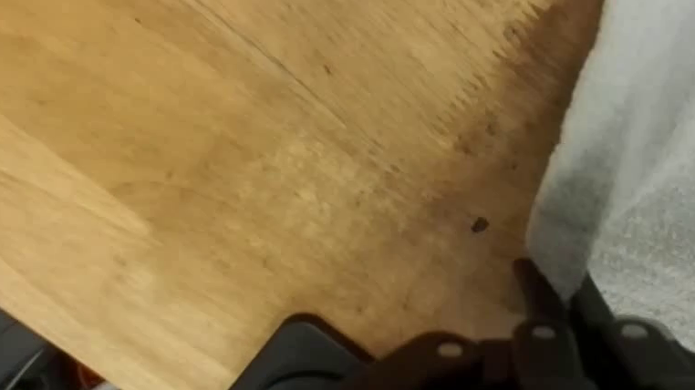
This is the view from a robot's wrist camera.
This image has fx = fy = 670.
Looking through the camera, the surface at (386, 110) is about 0.236 meters away.
Seen from the camera, the surface at (282, 357) lies at a depth of 0.263 meters.
The estimated depth of the surface at (177, 220) from the camera is 0.264 meters.
The vector from the surface at (386, 110) to the surface at (282, 357) has a length of 0.104 meters.
Along the camera's viewing axis, the surface at (169, 50) is 0.246 meters out.
